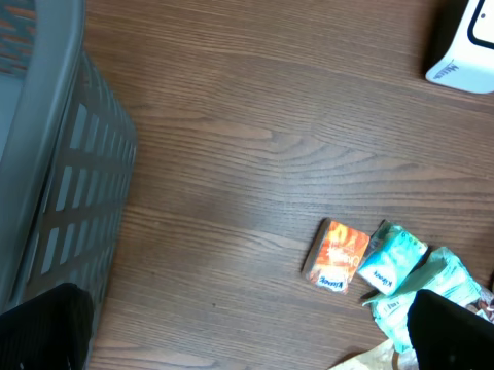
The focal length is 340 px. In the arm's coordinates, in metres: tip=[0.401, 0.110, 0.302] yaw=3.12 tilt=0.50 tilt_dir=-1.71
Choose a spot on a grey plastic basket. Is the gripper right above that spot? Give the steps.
Grey plastic basket: pixel (26, 128)
Going straight down, the gripper lands at: (229, 224)
Gap right in the picture: about -0.075 m
Gap up in the picture: about 0.053 m
Picture right, in the arm's axes = (cos(yaw), sin(yaw)) = (cos(3.12), sin(3.12)) = (-1.000, 0.022)
Picture up, in the arm's axes = (-sin(yaw), cos(yaw)) = (-0.022, -1.000)
Move = gap right * picture right + gap up * picture up = -0.075 * (-1.000, 0.022) + 0.053 * (-0.022, -1.000) = (0.074, -0.055) m
Target = tip + move = (0.401, 0.110) + (0.074, -0.055) = (0.475, 0.055) m
Distance to move = sqrt(0.074^2 + (-0.055)^2) = 0.092 m
Lined up (within 0.02 m)? 0.092 >= 0.02, so no
